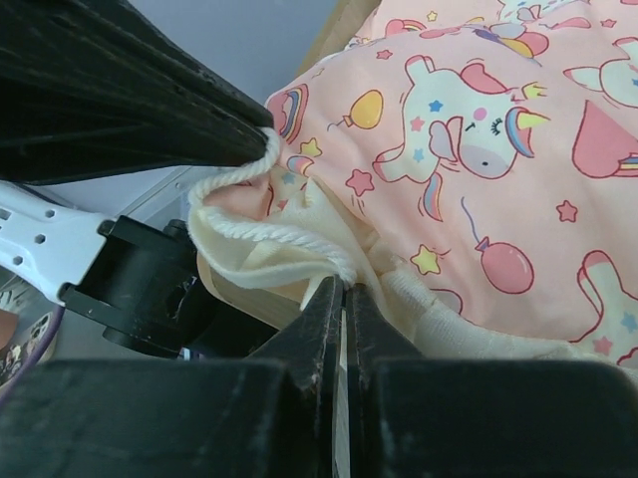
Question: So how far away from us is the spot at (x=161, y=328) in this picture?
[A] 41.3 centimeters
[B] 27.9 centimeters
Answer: B

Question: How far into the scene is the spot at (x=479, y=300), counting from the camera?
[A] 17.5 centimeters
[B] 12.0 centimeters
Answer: B

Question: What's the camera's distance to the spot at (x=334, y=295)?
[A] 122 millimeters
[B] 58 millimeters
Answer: A

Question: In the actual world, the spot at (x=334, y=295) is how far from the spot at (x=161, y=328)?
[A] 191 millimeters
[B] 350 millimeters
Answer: A

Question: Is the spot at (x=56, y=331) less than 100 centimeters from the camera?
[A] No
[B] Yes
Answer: B

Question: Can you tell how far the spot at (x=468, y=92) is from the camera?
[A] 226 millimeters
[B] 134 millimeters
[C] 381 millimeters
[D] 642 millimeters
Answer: B

